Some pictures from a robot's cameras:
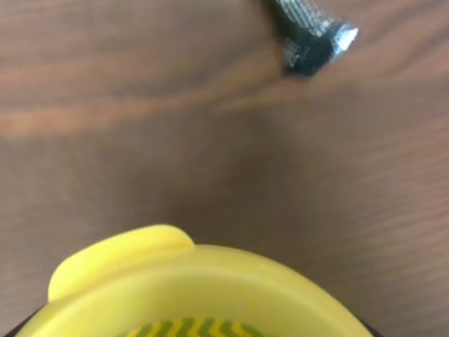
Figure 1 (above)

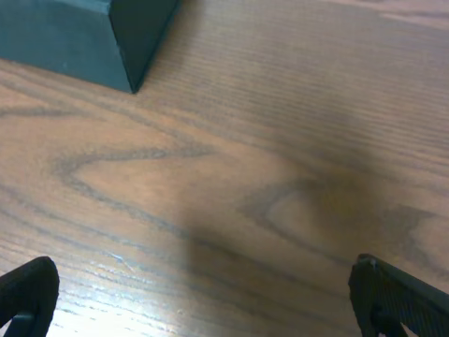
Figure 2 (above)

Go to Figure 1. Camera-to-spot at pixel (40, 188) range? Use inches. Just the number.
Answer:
6.8
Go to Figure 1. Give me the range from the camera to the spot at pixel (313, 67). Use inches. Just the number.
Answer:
7.6
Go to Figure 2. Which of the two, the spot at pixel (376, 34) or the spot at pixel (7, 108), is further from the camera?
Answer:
spot at pixel (376, 34)
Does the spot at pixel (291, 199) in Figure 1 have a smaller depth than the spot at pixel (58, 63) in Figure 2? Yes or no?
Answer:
Yes.
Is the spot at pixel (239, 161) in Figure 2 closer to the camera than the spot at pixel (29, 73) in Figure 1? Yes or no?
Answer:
No.
